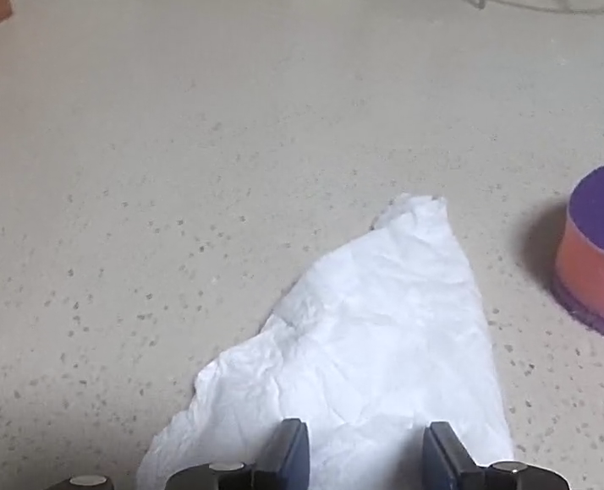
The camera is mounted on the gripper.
- measured depth of the pale speckled counter at [105, 205] (centimeters): 26.3
- further back: the spot at [583, 102] or the crumpled white paper tissue at [359, 339]: spot at [583, 102]
- the spot at [591, 49] / the pale speckled counter at [105, 205] distance (centimeters): 31.1
- more remote of the spot at [583, 193] and the spot at [591, 49]: spot at [591, 49]
- the spot at [540, 259] distance to camera (centimeters): 22.3
- d(the spot at [540, 259], the spot at [583, 193]) (centimeters): 3.4
- straight-line distance the crumpled white paper tissue at [359, 339] to the spot at [583, 102] (centimeters): 22.1
- the spot at [216, 292] depth estimate (centimeters): 21.9
